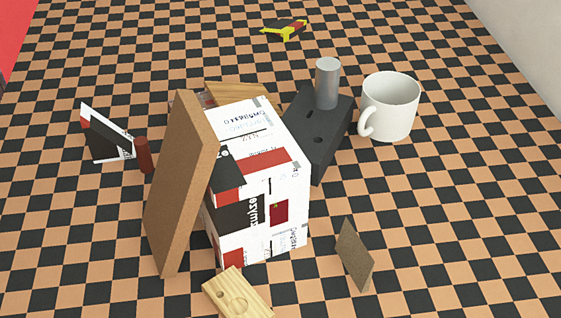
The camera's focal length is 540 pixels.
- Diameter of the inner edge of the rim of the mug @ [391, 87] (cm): 7.9
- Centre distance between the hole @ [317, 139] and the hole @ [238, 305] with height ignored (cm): 24.9
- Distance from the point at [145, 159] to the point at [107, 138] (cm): 6.1
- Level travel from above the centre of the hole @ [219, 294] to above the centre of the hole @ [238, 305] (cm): 2.5
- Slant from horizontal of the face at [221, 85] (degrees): 20
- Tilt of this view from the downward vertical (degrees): 46
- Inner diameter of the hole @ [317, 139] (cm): 1.3
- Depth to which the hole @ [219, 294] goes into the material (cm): 0.7
